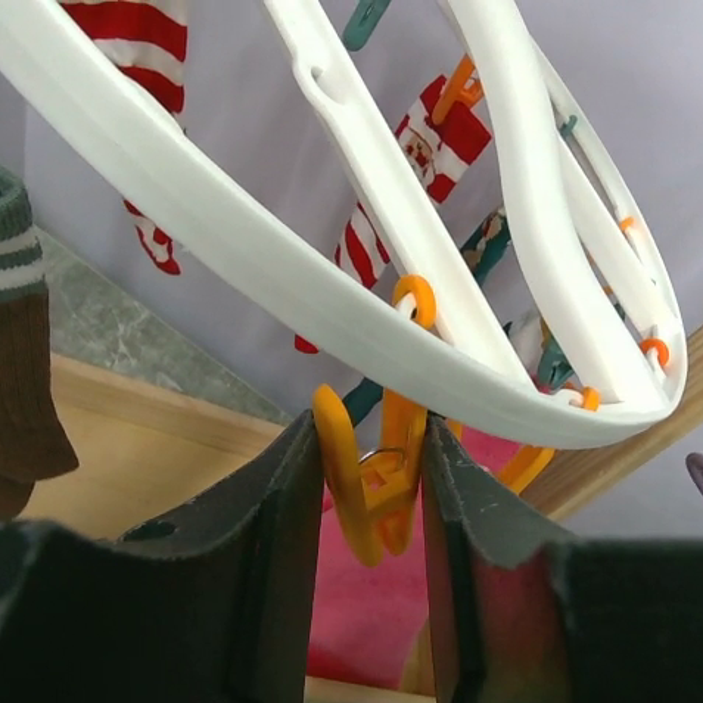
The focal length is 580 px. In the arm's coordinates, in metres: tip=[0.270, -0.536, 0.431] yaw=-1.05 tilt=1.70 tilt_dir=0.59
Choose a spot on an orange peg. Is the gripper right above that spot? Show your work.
Orange peg: at (350, 516)
Spot straight below the gripper: (375, 426)
Error right in the picture ≈ -0.001 m
Error up in the picture ≈ -0.022 m
Picture right, in the arm's axes = (cos(yaw), sin(yaw)) = (cos(-1.05), sin(-1.05)) = (0.498, -0.867)
Picture up, in the arm's axes = (-sin(yaw), cos(yaw)) = (0.867, 0.498)
Move = error right × picture right + error up × picture up = -0.001 × (0.498, -0.867) + (-0.022) × (0.867, 0.498) = (-0.020, -0.010) m
New position = tip + move = (0.270, -0.536) + (-0.020, -0.010) = (0.250, -0.546) m
Length of the move = √((-0.020)² + (-0.010)²) = 0.022 m
Lined up (within 0.02 m)? 0.022 ≥ 0.02, so no
